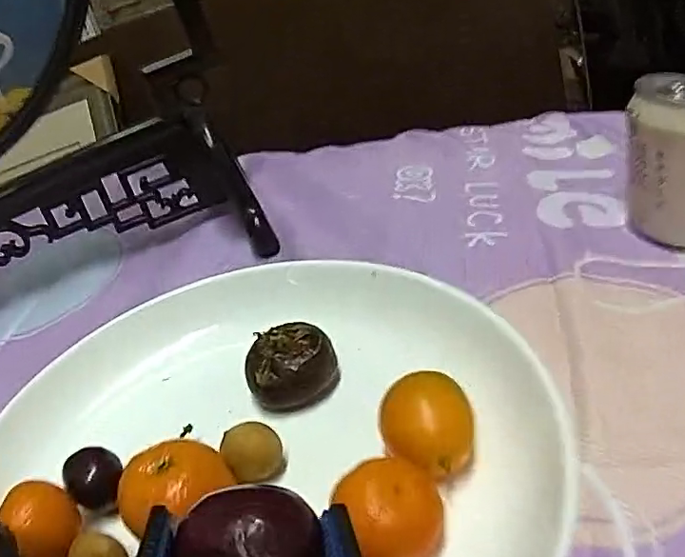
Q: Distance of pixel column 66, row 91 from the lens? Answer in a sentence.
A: Pixel column 66, row 91 is at a depth of 103.3 cm.
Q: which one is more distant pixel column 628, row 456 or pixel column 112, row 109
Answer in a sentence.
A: Comparing pixel column 628, row 456 with pixel column 112, row 109, the object at greater depth is pixel column 112, row 109.
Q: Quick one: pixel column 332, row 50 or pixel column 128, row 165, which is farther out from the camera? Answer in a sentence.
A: Comparing how far pixel column 128, row 165 and pixel column 332, row 50 are from the camera, the farther is pixel column 332, row 50.
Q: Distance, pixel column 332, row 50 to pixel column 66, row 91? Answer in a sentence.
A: The 3D distance between pixel column 332, row 50 and pixel column 66, row 91 comes to 52.1 cm.
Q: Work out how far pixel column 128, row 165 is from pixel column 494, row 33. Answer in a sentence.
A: The Euclidean distance from pixel column 128, row 165 to pixel column 494, row 33 measures 75.8 cm.
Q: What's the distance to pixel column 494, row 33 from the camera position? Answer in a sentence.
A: Relative to the camera, pixel column 494, row 33 sits at a depth of 93.6 cm.
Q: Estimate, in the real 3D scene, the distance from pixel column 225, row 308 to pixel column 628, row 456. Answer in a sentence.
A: Going straight from pixel column 225, row 308 to pixel column 628, row 456 covers 20.9 cm.
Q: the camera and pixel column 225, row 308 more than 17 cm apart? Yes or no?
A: Yes
